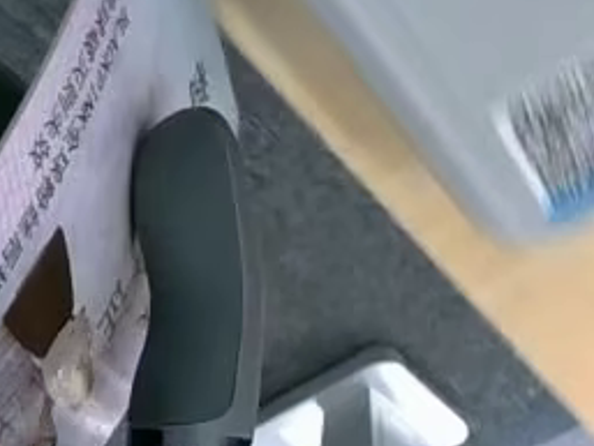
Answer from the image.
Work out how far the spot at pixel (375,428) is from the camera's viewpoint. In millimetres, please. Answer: 1371
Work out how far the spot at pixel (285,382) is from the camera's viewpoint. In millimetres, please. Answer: 1419
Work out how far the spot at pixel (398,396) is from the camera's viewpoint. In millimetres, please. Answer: 1427
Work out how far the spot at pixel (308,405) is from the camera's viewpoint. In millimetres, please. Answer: 1391
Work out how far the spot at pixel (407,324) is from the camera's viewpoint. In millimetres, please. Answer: 1381
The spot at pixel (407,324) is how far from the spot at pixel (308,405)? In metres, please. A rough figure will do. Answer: 0.18
